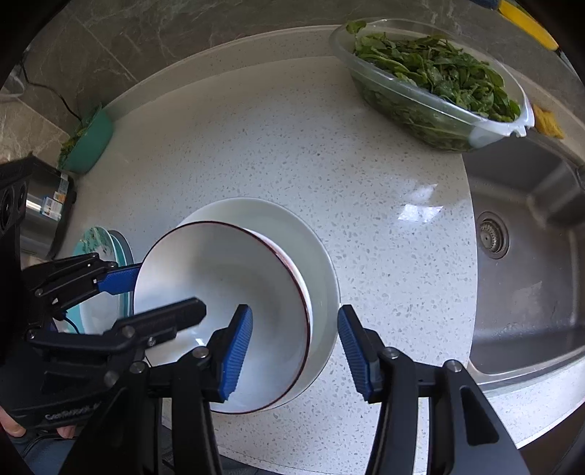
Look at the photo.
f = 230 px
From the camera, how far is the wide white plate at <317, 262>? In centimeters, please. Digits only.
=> 13.6
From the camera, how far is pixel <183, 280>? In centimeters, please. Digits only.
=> 14.4
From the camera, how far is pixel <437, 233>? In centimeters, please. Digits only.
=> 17.4
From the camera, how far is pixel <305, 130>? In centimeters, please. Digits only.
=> 22.8
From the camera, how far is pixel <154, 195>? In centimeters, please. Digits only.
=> 26.3
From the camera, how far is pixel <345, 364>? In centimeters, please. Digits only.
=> 16.8
